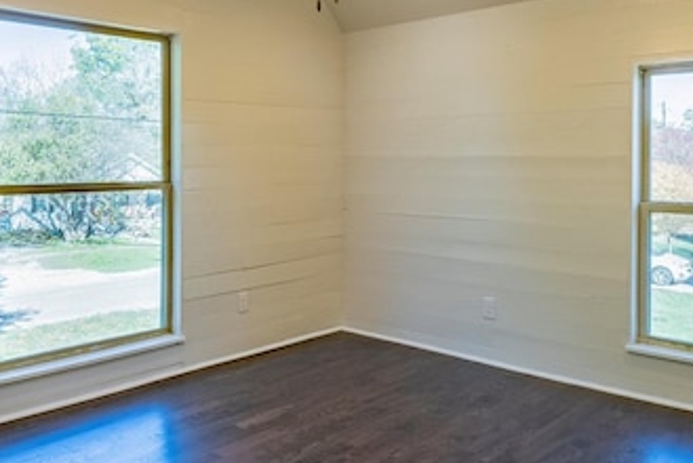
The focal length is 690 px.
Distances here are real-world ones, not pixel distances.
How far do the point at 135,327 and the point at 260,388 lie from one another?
0.82m

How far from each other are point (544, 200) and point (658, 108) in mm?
816

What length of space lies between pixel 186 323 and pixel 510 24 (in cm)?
271

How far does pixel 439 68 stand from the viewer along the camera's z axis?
15.1 ft

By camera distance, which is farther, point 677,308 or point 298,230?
point 298,230

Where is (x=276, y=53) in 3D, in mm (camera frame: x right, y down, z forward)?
(-478, -1219, 4586)

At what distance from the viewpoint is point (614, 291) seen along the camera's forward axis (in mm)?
3980

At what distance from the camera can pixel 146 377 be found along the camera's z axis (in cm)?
402

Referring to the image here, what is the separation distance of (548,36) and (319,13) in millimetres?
1663

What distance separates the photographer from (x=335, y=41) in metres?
5.03

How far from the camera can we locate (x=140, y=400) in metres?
3.75

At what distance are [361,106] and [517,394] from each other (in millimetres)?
2286

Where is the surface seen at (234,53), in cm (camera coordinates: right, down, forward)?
(-72, -115, 430)

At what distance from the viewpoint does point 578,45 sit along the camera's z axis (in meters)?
3.97

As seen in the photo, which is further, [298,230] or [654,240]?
[298,230]

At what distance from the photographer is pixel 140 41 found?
387cm

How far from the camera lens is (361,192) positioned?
16.8 feet

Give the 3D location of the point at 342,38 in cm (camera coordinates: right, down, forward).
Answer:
(-4, -146, 508)

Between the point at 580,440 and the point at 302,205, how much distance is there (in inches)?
93.9

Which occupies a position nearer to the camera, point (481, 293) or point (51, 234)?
point (51, 234)

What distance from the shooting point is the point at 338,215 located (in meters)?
5.19
